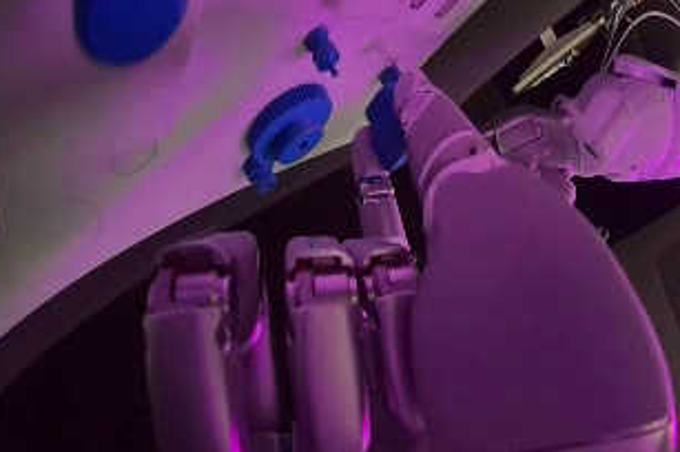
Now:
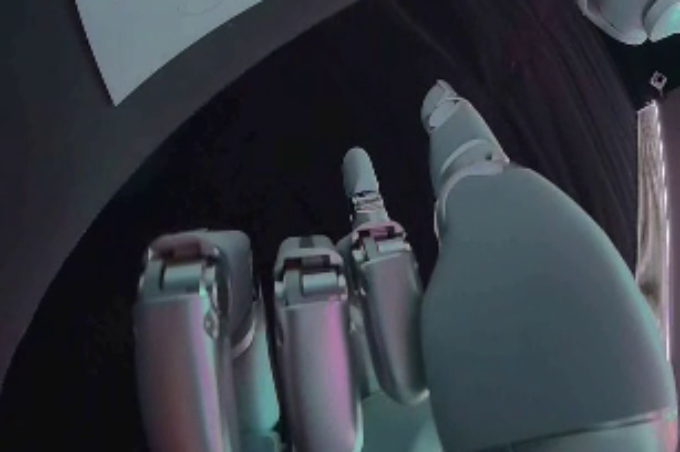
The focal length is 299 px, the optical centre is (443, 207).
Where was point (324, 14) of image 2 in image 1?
[240, 217]
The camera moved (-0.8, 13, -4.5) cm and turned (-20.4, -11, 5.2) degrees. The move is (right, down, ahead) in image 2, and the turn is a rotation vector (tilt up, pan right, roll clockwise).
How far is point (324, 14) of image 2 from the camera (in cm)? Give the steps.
Match in image 1: (240, 217)
Lens distortion: too large to triangulate
Estimated depth ≈ 36.0 cm
